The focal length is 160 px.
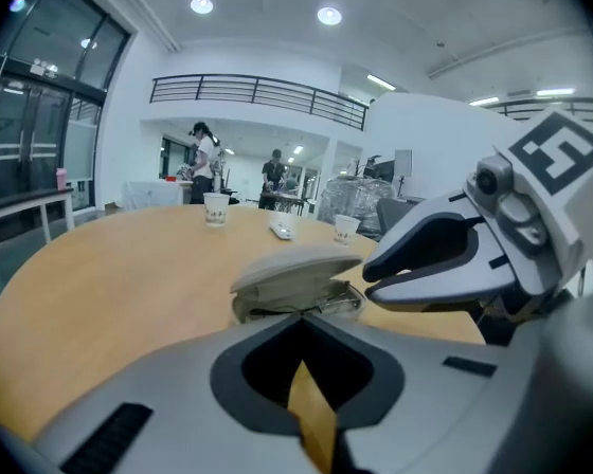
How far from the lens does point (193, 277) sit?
0.701 ft

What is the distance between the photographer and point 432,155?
1.707 meters

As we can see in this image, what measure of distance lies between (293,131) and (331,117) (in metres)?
1.002

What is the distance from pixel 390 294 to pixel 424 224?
6.4cm

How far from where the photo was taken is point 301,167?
493.6 cm

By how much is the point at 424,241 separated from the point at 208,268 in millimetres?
292

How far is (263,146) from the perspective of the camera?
4.538m

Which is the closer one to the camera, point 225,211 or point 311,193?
point 225,211

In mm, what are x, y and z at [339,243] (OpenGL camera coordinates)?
(129, -21, -473)

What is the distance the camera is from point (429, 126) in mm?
1689

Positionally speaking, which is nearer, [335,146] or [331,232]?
[331,232]

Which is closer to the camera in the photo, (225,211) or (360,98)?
(225,211)

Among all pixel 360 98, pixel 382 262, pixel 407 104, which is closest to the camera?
pixel 382 262

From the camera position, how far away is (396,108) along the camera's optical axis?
2277 mm

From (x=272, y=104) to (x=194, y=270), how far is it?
166.85 inches

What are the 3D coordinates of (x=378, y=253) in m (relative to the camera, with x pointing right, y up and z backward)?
(0.073, -0.015, -0.133)

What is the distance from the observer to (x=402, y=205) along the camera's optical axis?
2.509 feet

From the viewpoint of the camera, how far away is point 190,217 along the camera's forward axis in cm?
46.9

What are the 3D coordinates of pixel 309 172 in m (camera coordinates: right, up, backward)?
(0.421, 2.047, -4.870)

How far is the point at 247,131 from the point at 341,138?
7.966ft

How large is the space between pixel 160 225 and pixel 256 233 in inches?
10.60

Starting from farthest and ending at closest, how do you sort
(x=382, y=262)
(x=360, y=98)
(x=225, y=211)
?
1. (x=360, y=98)
2. (x=225, y=211)
3. (x=382, y=262)

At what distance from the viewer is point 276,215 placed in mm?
738
